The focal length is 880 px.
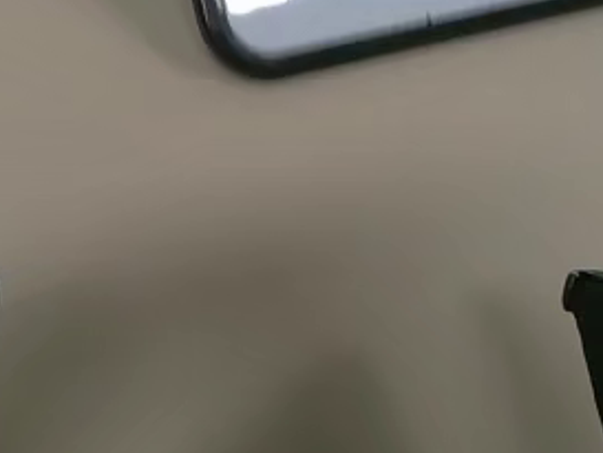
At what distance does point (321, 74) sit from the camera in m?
0.15

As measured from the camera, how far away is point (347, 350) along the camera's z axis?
12.5 cm

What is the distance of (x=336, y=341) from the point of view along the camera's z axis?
12.6 centimetres

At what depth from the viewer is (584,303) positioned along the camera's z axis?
4.13 inches

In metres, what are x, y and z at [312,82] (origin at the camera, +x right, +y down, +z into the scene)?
(0.002, -0.024, 0.145)

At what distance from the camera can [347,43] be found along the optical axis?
145 millimetres

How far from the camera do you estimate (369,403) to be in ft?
0.40

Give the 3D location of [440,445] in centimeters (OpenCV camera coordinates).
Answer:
(1.8, 2.9, 11.9)

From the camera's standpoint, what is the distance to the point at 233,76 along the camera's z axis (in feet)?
0.47

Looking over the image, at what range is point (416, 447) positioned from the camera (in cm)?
11.9

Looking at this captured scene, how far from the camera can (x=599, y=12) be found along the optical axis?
163 mm
